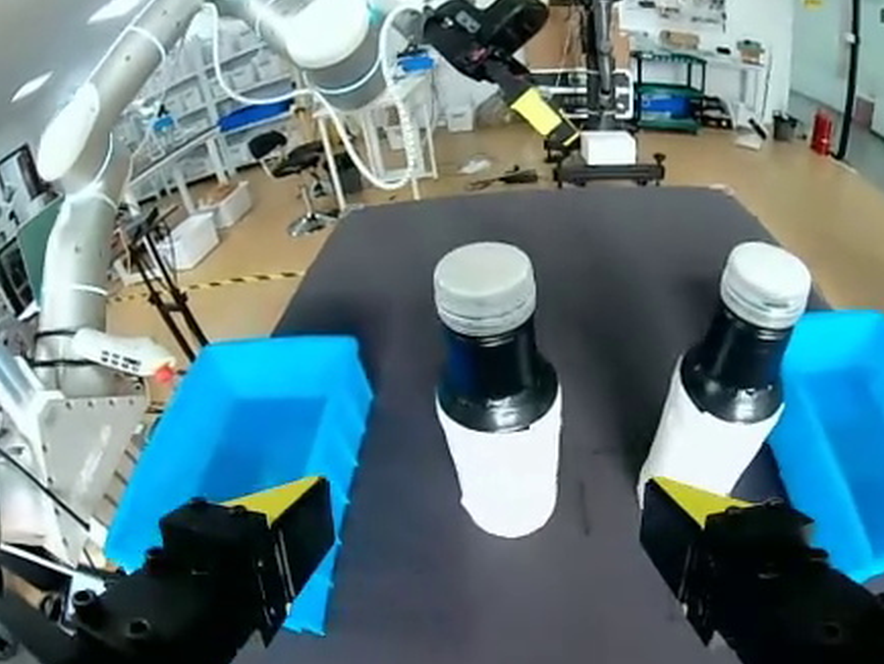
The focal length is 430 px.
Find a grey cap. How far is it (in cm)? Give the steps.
Position in the image: (481, 280)
Edge pixels: (434, 289), (534, 289)
Span in the image = 534 - 434 = 100 px
Real span ≈ 3.7 cm
Distance from the camera = focal length · real span / span in the image = 430 · 3.7 / 100 = 15.9 cm
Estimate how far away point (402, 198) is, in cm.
254.9
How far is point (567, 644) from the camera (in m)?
0.212
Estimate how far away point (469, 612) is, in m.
0.233
